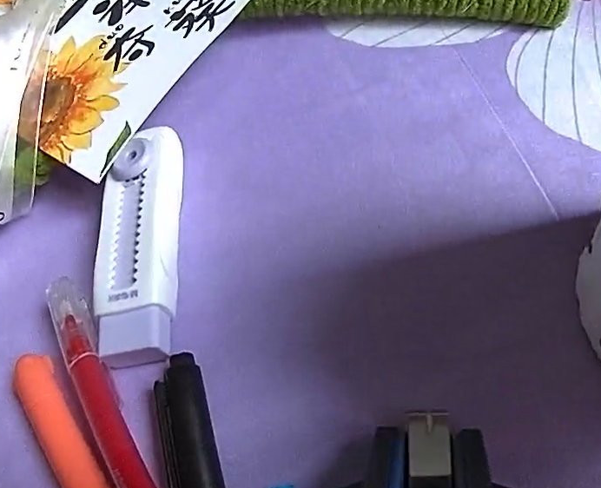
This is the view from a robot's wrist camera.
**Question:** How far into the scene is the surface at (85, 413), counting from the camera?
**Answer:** Around 143mm.

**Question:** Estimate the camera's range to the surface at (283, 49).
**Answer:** That's 200mm.

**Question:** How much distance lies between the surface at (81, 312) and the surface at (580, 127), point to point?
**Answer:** My estimate is 170mm.

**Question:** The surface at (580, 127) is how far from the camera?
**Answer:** I'd say 157mm.

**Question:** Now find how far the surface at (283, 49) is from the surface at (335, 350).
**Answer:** approx 122mm

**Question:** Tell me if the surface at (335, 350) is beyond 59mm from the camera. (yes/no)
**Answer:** Yes.

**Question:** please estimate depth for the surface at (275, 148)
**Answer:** Somewhere near 175mm.

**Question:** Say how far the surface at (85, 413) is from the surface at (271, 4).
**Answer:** About 156mm apart.

